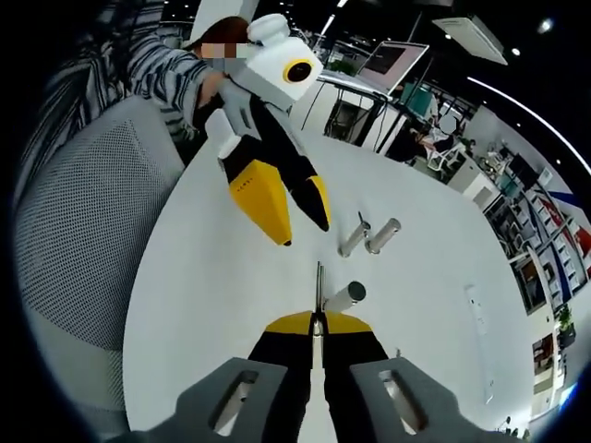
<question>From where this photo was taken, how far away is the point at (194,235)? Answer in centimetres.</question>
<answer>Around 22cm.</answer>
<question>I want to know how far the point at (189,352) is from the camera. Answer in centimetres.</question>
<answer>Around 13cm.</answer>
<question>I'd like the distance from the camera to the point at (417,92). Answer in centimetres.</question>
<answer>Around 122cm.</answer>
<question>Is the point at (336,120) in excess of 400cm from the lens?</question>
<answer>No.</answer>
